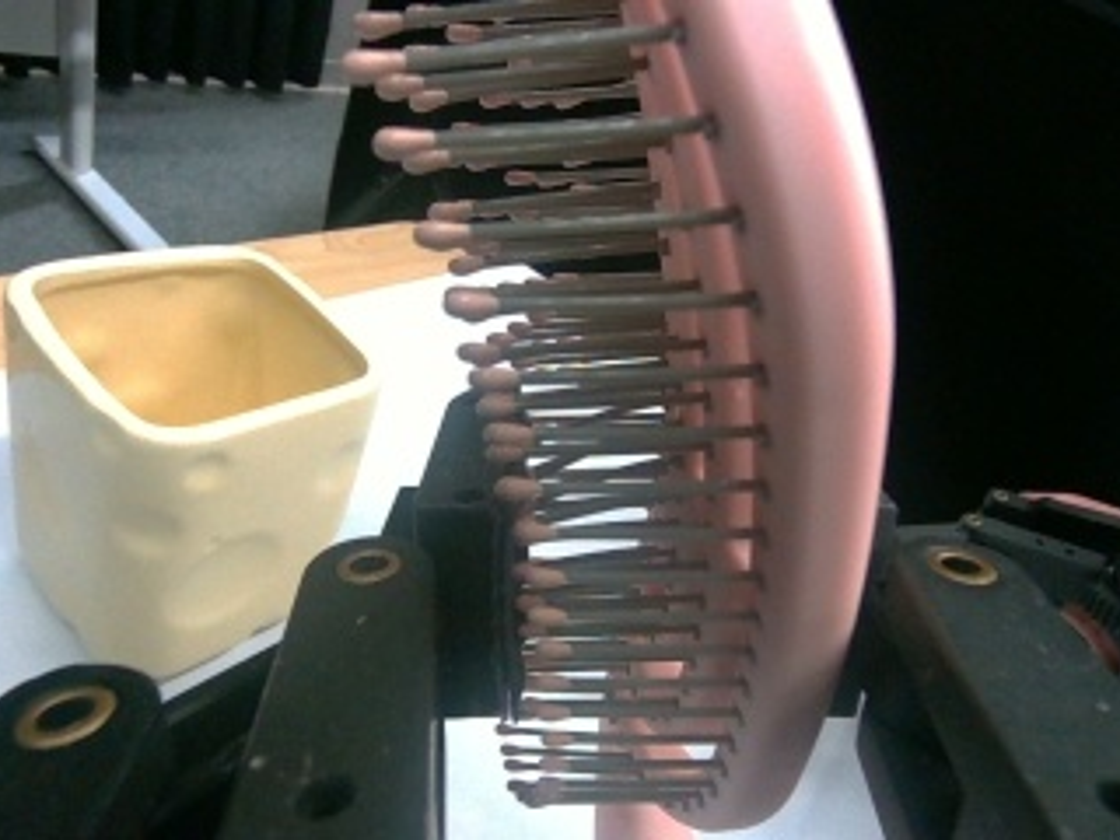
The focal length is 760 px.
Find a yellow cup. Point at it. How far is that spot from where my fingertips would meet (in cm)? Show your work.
Where the fingertips would meet: pixel (618, 465), depth: about 11.2 cm
Yellow cup: pixel (187, 449), depth: about 18.3 cm
Ahead = object depth - fingertip depth = 18.3 - 11.2 = 7.1 cm
Right of the fingertips: about -9.7 cm
Down from the fingertips: about 0.0 cm
Straight-line distance = sqrt(ahead^2 + right^2 + down^2) = sqrt(7.1^2 + (-9.7)^2 + 0.0^2) = 12.0 cm
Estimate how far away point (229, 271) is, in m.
0.250
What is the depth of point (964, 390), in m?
0.911
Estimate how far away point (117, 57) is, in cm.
188.7
